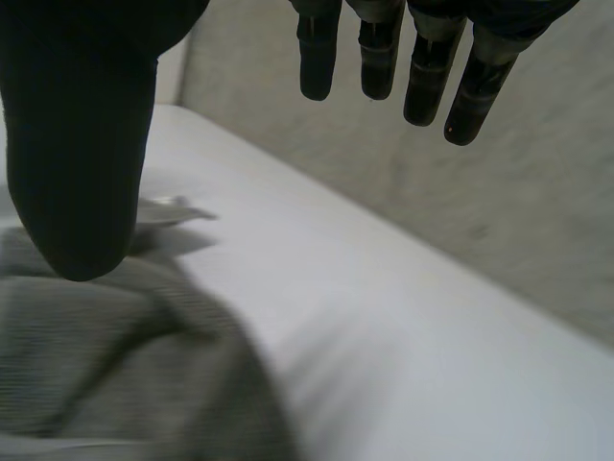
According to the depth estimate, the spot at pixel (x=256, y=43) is 821 mm from the camera.
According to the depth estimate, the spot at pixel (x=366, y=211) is 758 mm from the camera.
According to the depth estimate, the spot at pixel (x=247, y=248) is 495 mm from the camera.
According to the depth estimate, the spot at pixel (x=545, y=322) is 603 mm from the camera.
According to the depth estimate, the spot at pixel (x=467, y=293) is 598 mm from the camera.
